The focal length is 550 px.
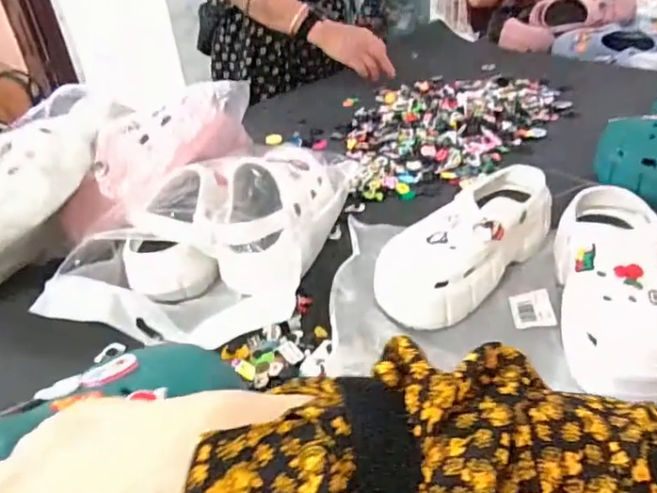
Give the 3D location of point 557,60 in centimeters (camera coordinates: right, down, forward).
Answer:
(64.2, -52.0, 152.9)

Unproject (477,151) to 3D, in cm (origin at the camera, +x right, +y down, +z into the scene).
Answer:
(25.0, -16.0, 91.5)

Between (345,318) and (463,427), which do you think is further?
(345,318)

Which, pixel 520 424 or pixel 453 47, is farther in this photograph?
pixel 453 47

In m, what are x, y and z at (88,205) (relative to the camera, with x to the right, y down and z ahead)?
(-0.308, -0.053, 0.703)

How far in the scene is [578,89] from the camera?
1.540 metres

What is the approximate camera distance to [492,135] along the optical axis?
95.5 cm

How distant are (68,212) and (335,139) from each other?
523 millimetres

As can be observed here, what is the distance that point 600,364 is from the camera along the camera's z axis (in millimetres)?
477

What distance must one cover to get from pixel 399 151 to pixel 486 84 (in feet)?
1.305

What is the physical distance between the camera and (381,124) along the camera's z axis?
40.87 inches

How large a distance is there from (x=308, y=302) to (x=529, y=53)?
1.245 metres

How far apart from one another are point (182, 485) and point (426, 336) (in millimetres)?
430

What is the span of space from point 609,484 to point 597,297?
33.9 cm

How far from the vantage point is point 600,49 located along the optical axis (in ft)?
4.711

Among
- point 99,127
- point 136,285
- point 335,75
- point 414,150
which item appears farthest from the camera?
point 335,75

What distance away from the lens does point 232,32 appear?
126.2 centimetres

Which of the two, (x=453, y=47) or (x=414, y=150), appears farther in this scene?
(x=453, y=47)

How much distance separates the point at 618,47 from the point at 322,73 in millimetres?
785

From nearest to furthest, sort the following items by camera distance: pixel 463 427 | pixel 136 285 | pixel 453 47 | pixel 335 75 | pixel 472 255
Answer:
pixel 463 427 < pixel 472 255 < pixel 136 285 < pixel 335 75 < pixel 453 47

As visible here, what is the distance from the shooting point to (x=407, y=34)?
5.394 feet

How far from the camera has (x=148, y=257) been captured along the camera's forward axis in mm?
637

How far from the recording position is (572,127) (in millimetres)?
1559
